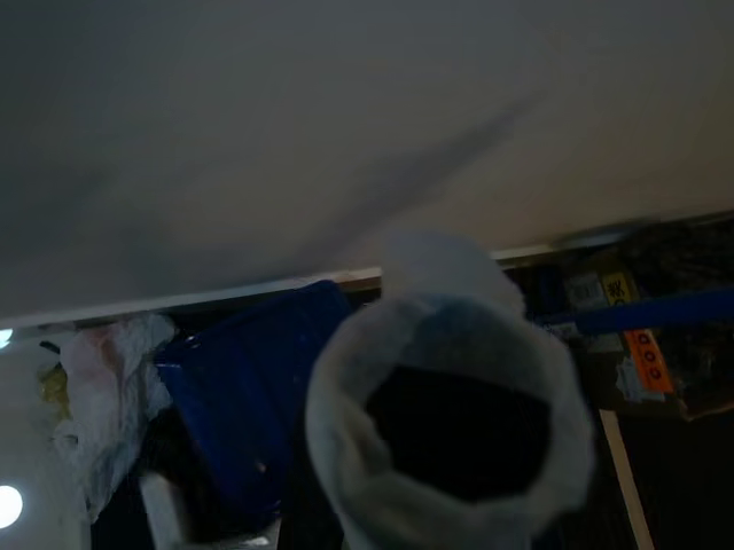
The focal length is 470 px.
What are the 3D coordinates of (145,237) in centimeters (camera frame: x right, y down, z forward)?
(-21.8, -3.4, 44.4)

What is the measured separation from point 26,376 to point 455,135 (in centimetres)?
68.4

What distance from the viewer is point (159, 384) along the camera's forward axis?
0.676 metres

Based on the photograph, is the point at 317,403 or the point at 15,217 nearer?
the point at 317,403

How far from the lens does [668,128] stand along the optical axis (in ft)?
1.395

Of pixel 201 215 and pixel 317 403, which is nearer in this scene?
pixel 317 403

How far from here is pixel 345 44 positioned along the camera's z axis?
0.846ft

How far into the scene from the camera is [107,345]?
63.3 centimetres

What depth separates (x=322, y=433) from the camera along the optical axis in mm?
84

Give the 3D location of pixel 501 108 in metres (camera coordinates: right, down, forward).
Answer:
(0.096, -0.123, 0.345)

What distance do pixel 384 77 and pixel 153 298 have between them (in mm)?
499

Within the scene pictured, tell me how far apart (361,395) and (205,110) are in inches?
9.95

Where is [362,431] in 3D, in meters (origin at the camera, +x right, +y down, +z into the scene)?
(-0.002, 0.029, 0.086)

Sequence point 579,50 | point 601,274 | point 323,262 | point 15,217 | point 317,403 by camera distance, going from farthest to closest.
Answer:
point 601,274 → point 323,262 → point 15,217 → point 579,50 → point 317,403

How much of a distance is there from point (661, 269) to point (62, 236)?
78.2cm

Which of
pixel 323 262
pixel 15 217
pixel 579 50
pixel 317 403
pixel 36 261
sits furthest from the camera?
pixel 323 262

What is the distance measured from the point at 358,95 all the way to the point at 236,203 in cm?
16.6

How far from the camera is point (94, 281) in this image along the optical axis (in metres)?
0.534

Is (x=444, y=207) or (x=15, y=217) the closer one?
(x=15, y=217)

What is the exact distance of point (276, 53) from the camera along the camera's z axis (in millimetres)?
255

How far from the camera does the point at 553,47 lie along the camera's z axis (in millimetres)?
290

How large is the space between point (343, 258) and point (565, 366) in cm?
54.1

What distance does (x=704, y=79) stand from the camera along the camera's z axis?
1.170 feet
